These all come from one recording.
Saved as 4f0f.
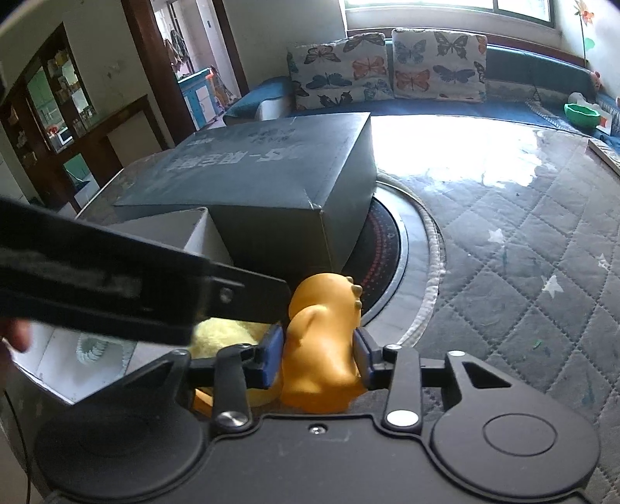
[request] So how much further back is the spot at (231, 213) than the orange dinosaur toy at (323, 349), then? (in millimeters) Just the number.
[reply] 84
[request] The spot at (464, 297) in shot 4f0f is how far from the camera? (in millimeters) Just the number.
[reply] 198
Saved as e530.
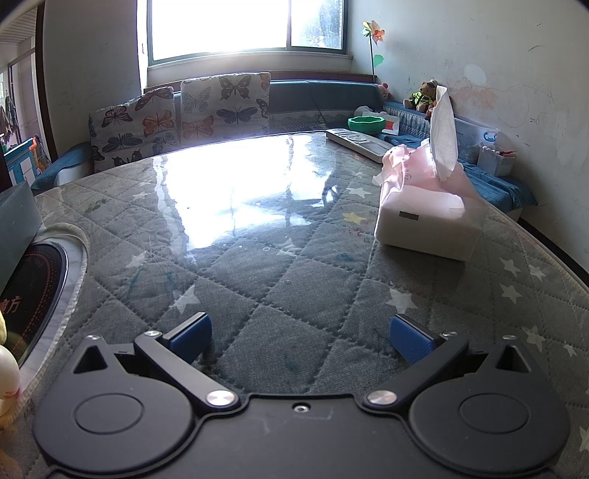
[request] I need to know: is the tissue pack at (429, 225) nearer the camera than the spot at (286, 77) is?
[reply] Yes
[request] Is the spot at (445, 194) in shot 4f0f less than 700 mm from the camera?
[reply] Yes
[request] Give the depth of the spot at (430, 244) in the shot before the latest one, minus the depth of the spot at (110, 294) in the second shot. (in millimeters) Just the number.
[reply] 73
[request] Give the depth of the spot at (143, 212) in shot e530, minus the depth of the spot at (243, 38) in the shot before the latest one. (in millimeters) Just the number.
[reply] -1244
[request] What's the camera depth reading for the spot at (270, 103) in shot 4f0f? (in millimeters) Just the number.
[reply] 1288
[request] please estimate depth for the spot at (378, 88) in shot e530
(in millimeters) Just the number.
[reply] 2022
